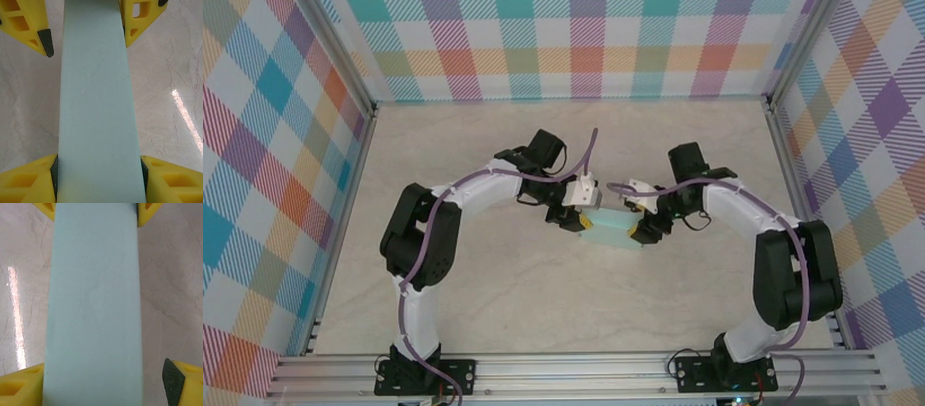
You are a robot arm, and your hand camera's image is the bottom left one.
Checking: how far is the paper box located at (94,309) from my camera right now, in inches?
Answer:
3.1 inches
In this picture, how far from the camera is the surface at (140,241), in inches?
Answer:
7.8 inches
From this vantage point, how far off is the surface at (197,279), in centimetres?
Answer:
18.6 centimetres
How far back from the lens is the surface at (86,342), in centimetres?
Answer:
7.5 centimetres
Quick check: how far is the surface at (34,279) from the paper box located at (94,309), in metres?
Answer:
0.139 metres
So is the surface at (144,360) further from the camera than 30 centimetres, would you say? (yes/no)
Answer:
No
